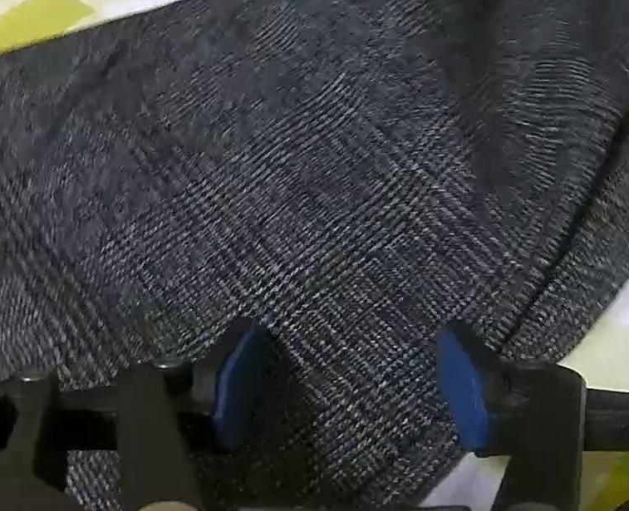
Measured from the camera, the surface at [392, 188] is 18.9 cm away.
The vector from the surface at [609, 412] to the surface at [314, 58] has a length of 16.7 cm.
Seen from the camera, the surface at [609, 412] lies at a depth of 9.4 cm.
The surface at [18, 186] lies at roughly 19.2 cm from the camera.
The picture puts the surface at [426, 447] at a depth of 14.8 cm.
The surface at [314, 58] has a depth from the camera of 21.8 cm.
The surface at [112, 283] sits 17.7 cm from the camera.
Relative to the camera, the surface at [486, 260] sits at a depth of 17.2 cm.
